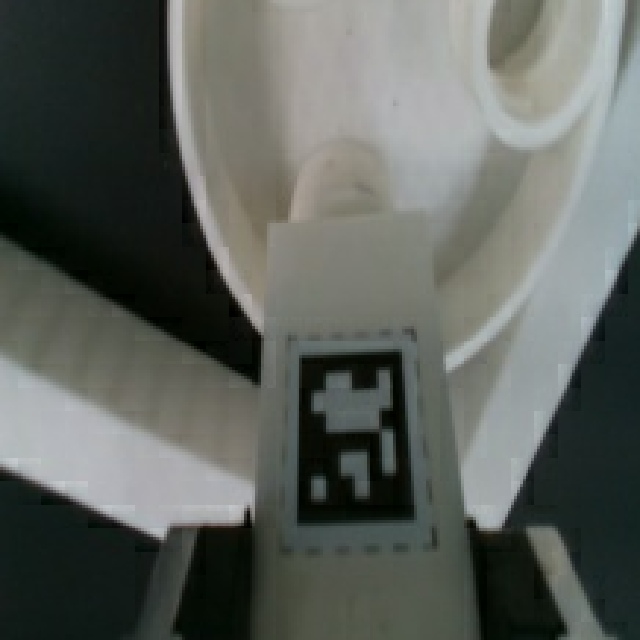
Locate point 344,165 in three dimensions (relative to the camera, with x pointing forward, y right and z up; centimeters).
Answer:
(13.0, 0.7, 2.4)

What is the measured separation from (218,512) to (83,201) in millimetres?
67

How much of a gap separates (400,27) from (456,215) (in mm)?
37

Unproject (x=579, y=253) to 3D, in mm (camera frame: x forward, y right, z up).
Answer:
(123, 70, 10)

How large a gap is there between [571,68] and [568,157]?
0.013m

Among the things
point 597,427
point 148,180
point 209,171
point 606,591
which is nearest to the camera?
point 209,171

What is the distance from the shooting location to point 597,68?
10.7 cm

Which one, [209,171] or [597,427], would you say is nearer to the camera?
[209,171]

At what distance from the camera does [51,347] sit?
0.418ft

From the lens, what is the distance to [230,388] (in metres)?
0.154

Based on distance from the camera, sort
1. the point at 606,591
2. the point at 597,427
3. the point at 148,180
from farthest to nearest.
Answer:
the point at 606,591 → the point at 597,427 → the point at 148,180

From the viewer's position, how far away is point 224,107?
0.127 metres

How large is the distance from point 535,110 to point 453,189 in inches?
1.13

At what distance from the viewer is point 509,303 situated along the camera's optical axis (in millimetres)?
126

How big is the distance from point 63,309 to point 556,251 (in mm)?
138

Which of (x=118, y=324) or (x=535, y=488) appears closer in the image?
(x=118, y=324)

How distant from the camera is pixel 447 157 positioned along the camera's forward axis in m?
0.136

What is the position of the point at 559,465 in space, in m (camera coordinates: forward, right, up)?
(0.184, 0.095, -0.033)

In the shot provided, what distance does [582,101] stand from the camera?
0.109 metres

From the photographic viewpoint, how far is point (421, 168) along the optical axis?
0.137 m

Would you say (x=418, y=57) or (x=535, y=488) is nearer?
(x=418, y=57)

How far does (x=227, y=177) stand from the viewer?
13.0 cm

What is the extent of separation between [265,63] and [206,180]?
0.025 metres
